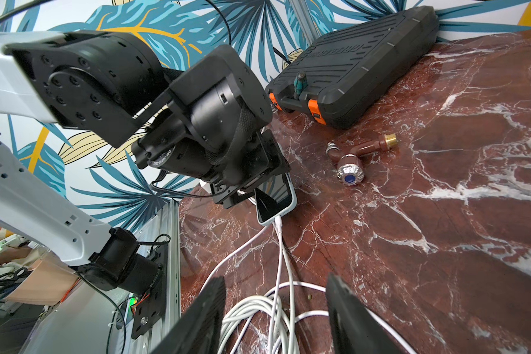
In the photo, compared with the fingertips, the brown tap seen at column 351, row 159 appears higher.
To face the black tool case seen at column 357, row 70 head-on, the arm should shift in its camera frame up.
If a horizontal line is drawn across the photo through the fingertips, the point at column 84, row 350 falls below it.
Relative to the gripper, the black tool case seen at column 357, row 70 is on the right.
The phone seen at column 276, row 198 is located 20.2 cm from the end effector's fingertips.
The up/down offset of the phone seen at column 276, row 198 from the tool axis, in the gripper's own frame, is 7.5 cm down.
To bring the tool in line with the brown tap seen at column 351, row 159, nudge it right.
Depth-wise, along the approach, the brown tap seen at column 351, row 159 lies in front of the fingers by 21.5 cm.
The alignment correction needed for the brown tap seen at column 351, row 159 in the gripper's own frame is 11.4 cm right and 2.6 cm down.
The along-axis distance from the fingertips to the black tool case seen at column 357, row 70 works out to 35.2 cm.
